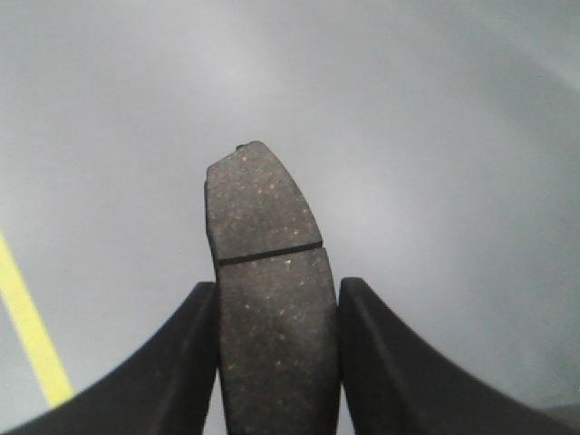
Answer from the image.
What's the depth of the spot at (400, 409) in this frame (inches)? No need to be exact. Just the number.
3
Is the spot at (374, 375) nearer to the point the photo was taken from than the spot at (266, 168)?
yes
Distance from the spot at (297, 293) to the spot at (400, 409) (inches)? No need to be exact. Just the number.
2
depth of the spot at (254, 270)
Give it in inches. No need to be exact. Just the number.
5
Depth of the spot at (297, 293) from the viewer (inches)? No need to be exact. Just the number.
5
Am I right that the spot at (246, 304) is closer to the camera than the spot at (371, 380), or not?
no
